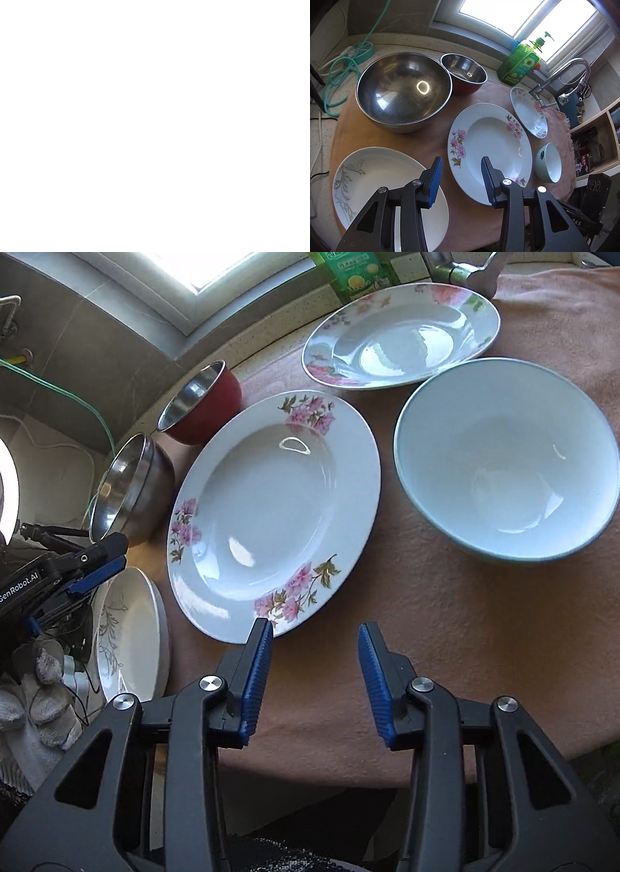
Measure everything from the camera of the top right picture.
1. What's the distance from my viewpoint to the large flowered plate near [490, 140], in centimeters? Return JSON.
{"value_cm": 24.3}
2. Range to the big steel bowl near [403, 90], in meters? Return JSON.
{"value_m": 0.168}
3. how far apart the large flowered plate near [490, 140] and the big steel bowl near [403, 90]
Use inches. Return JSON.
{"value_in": 7.5}
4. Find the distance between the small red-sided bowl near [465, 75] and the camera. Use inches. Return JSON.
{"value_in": 10.7}
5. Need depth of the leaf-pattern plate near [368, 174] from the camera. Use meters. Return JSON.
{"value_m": 0.126}
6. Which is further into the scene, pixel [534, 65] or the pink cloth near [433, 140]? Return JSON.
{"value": "pixel [534, 65]"}
